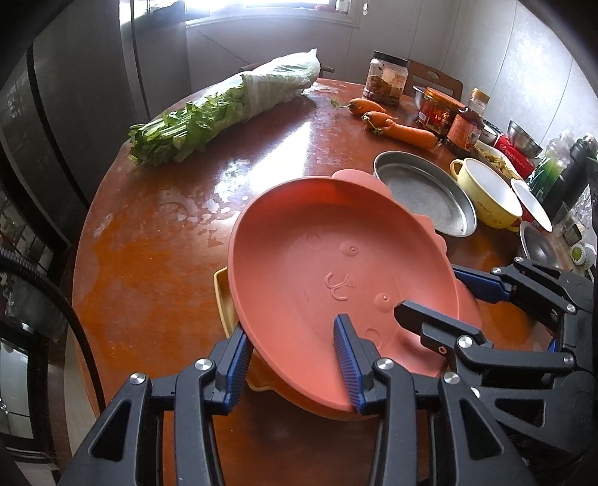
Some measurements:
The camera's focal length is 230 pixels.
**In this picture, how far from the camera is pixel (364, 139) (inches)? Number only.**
11.9

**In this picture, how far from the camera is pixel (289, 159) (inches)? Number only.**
9.9

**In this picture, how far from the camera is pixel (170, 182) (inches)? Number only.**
8.6

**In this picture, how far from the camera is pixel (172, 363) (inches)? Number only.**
5.0

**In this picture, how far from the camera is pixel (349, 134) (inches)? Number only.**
12.1

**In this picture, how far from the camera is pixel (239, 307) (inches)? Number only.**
4.2

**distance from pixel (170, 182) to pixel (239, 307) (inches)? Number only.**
7.6

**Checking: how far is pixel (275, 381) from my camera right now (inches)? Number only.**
4.5

